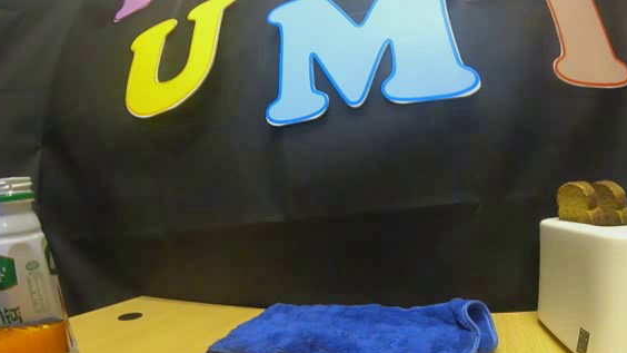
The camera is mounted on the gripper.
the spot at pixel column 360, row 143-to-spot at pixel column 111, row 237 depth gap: 157 mm
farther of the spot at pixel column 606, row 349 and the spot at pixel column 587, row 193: the spot at pixel column 587, row 193
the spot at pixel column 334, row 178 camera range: 544 mm
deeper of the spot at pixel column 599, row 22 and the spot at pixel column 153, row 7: the spot at pixel column 153, row 7
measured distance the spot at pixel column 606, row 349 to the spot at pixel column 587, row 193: 190 mm
